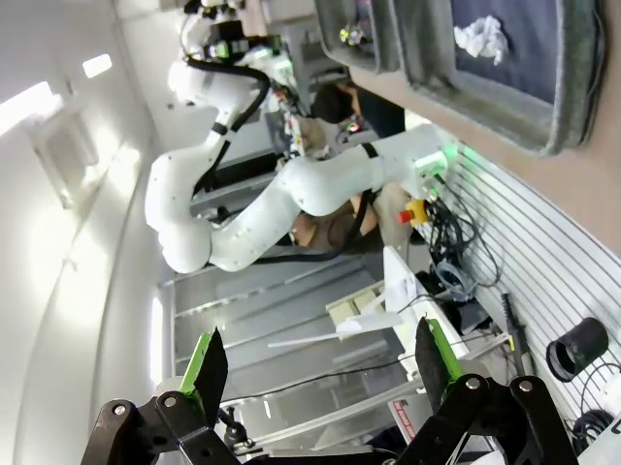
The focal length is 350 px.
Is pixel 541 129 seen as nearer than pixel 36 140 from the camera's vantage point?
Yes

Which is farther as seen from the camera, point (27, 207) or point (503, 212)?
point (27, 207)

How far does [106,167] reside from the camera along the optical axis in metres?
3.10

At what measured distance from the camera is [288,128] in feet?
7.68

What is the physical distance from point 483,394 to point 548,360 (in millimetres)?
580

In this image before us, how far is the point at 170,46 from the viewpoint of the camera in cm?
445.0

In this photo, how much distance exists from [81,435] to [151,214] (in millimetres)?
1613

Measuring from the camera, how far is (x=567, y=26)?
0.19 metres

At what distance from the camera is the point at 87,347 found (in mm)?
1928

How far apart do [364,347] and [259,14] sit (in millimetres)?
2963

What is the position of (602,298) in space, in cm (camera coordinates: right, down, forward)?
(50.2, 9.8, 45.2)

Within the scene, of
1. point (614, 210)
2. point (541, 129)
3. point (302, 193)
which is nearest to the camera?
point (614, 210)

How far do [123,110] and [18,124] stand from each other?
2.41 m

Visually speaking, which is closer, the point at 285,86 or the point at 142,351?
the point at 285,86

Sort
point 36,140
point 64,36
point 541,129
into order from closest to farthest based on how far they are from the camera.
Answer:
1. point 541,129
2. point 36,140
3. point 64,36

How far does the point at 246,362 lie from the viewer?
322.9 cm

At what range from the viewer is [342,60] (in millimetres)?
664

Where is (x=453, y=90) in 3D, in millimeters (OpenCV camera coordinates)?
(213, -224, 461)

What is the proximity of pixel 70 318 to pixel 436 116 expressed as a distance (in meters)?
2.28

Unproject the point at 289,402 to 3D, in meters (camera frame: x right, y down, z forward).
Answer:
(-0.173, 1.426, 2.930)

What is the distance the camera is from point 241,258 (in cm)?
85.4

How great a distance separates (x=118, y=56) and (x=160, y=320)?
392.6 cm

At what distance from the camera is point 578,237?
0.48m
